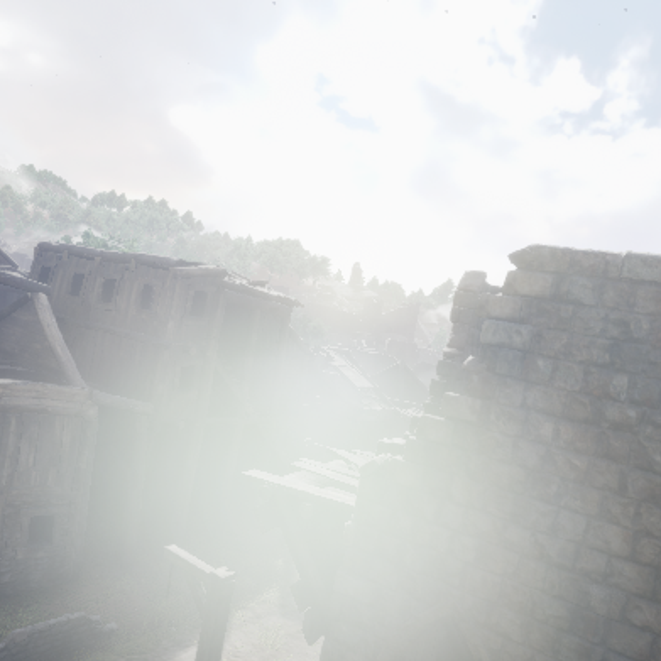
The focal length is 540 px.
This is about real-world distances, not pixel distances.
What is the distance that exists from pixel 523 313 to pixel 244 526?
791 inches

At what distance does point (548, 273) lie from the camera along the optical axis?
801 cm

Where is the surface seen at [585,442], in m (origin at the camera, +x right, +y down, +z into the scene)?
(3.63, 1.60, 7.59)

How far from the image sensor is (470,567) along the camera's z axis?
8.15 meters

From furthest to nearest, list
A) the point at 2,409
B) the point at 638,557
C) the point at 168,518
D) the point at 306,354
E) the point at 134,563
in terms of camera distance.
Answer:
1. the point at 306,354
2. the point at 168,518
3. the point at 134,563
4. the point at 2,409
5. the point at 638,557

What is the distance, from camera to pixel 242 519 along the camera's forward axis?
25280 millimetres

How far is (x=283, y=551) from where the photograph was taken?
22.9 m

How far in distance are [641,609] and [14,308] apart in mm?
20410

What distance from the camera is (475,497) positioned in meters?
8.20

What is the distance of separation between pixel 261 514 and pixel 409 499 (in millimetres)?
2828

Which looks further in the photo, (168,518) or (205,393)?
(168,518)

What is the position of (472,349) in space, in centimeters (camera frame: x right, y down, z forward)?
(344, 47, 1300)

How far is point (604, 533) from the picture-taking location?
24.3 ft

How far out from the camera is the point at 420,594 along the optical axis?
333 inches

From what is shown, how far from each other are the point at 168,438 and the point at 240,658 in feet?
33.4

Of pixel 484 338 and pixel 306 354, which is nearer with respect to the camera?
pixel 484 338

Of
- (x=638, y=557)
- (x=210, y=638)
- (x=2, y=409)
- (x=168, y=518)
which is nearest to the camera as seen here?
(x=638, y=557)

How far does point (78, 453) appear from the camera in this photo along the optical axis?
53.9 ft

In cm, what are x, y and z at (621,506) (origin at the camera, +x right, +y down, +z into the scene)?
(400, 243, 733)

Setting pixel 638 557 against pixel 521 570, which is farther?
pixel 521 570

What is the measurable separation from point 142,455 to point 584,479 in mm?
14807

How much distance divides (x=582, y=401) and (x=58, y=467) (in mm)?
14628

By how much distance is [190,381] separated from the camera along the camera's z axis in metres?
20.7
